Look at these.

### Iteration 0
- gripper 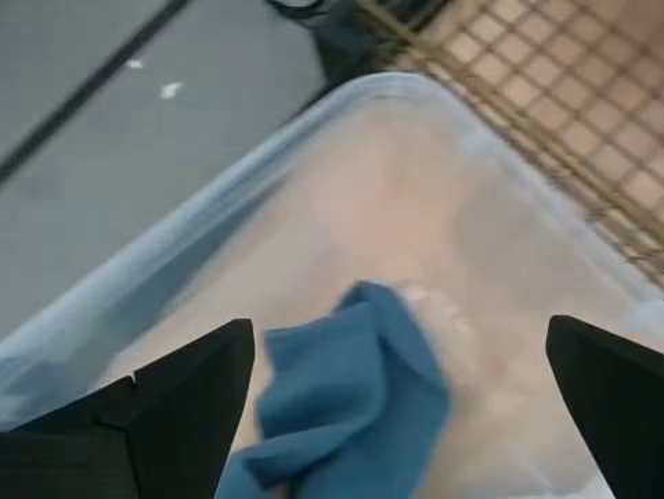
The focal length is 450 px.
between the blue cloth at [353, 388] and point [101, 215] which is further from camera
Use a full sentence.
In terms of distance to the camera, between the blue cloth at [353, 388] and point [101, 215] the larger belongs to point [101, 215].
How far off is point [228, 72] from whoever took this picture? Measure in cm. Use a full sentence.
Point [228, 72] lies at roughly 136 cm from the camera.

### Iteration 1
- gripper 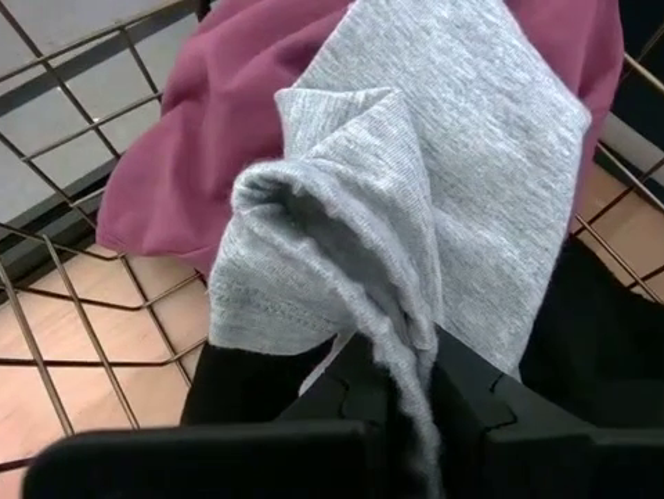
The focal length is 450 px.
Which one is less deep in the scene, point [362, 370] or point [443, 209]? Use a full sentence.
Comparing how far point [362, 370] and point [443, 209] are from the camera, the nearer is point [362, 370].
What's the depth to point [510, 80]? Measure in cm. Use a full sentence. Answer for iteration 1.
The depth of point [510, 80] is 10 cm.
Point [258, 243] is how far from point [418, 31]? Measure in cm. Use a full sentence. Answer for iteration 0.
A string stretched from point [418, 31] to point [258, 243] would measure 21 cm.

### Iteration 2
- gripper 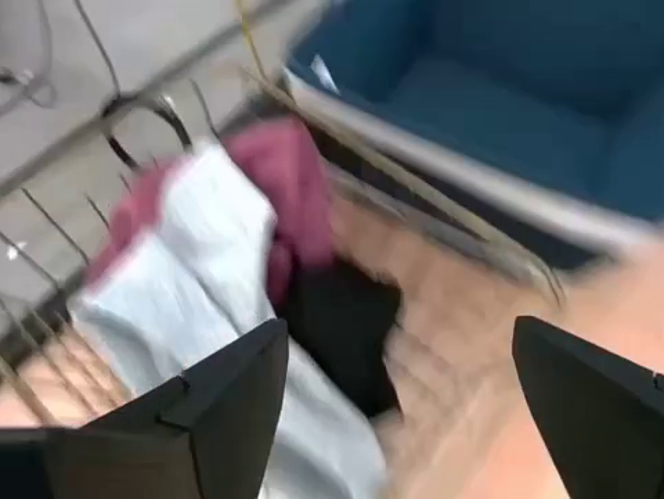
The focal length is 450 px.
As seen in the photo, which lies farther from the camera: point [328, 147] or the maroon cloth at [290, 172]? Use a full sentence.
In terms of distance to the camera, between point [328, 147] and the maroon cloth at [290, 172] the larger belongs to point [328, 147].
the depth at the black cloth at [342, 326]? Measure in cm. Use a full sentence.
Measured from the camera, the black cloth at [342, 326] is 25 cm away.
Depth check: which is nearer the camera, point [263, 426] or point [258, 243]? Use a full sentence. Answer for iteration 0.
Comparing how far point [263, 426] and point [258, 243] are from the camera, the nearer is point [263, 426].
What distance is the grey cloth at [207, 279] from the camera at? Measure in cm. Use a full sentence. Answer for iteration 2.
The camera depth at the grey cloth at [207, 279] is 27 cm.

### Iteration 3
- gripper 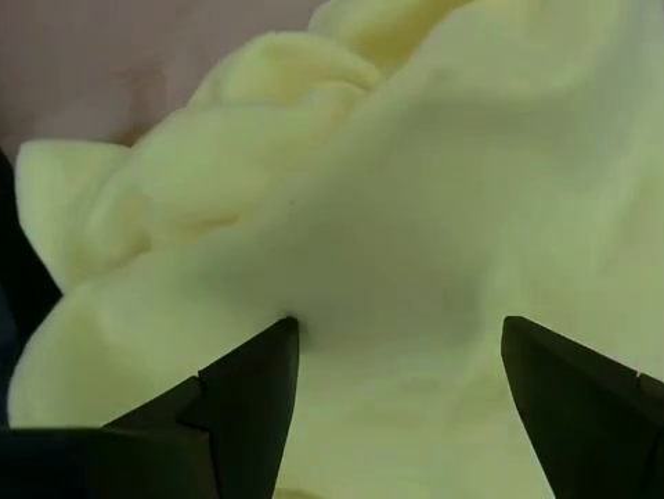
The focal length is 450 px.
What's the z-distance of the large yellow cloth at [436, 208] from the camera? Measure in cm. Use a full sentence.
From where the picture was taken, the large yellow cloth at [436, 208] is about 13 cm away.
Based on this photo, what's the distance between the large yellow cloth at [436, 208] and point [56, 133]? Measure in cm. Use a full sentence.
The Euclidean distance from the large yellow cloth at [436, 208] to point [56, 133] measures 14 cm.
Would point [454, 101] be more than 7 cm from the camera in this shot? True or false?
True
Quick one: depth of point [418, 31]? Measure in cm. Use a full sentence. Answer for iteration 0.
The estimated depth of point [418, 31] from the camera is 35 cm.
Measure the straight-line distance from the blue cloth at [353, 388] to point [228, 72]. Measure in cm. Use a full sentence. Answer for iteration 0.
The distance of the blue cloth at [353, 388] from point [228, 72] is about 130 cm.
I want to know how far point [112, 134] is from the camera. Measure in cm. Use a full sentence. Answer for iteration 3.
Point [112, 134] sits 17 cm from the camera.
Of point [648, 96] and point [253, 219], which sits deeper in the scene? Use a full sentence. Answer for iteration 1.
Of point [648, 96] and point [253, 219], the camera is farther from point [648, 96].
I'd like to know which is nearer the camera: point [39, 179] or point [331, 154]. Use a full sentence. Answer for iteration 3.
From the camera's viewpoint, the closer of point [39, 179] and point [331, 154] is point [331, 154].
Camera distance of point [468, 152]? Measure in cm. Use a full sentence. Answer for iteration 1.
The range from the camera to point [468, 152] is 10 cm.
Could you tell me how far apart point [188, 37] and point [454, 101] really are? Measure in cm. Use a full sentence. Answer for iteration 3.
The direct distance between point [188, 37] and point [454, 101] works out to 10 cm.
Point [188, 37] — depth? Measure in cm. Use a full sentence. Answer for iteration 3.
The distance from the camera to point [188, 37] is 16 cm.
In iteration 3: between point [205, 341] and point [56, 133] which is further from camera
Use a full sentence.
Seen from the camera, of point [205, 341] and point [56, 133] the further one is point [56, 133].
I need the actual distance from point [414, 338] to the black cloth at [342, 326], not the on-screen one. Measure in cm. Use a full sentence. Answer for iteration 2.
Point [414, 338] and the black cloth at [342, 326] are 11 cm apart.
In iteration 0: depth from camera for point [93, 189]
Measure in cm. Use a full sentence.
From where the picture was taken, point [93, 189] is about 133 cm away.
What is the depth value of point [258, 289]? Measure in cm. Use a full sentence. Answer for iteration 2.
Looking through the camera, point [258, 289] is about 26 cm away.
